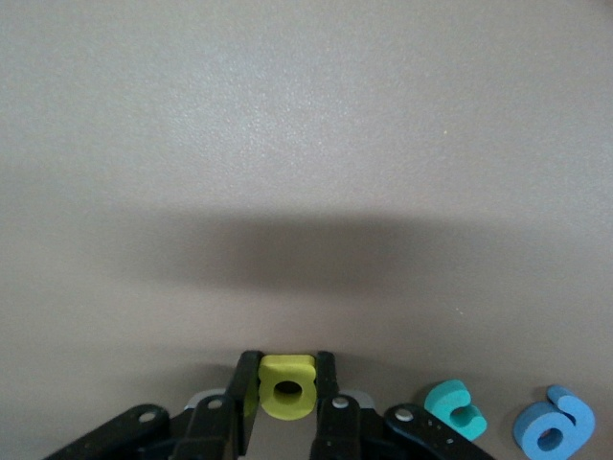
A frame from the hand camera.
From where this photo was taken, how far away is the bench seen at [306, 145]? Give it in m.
About 0.144 meters
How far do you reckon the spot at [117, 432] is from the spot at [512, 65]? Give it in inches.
About 7.1 inches
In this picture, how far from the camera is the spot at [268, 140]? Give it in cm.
About 14.4 centimeters
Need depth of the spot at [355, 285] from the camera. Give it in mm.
About 153 millimeters
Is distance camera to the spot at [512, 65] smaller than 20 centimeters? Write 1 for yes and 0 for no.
1
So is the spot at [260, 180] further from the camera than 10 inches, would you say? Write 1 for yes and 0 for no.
0
